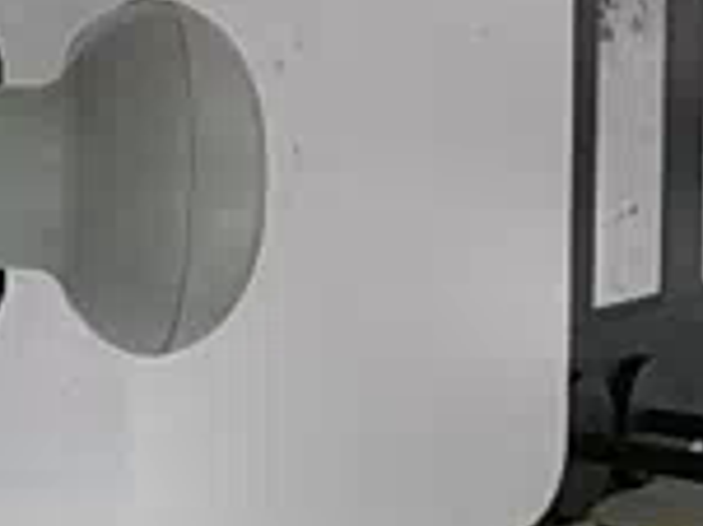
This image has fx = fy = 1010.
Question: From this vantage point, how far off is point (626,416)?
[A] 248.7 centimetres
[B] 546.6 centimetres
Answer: A

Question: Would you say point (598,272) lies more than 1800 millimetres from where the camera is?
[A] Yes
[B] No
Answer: A

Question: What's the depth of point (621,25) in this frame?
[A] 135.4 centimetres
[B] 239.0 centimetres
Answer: B

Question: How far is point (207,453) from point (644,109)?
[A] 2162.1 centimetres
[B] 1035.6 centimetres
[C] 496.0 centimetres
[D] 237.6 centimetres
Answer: D

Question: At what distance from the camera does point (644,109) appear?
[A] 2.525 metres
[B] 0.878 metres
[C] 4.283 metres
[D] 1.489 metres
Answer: A

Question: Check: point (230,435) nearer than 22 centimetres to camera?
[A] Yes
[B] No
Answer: B

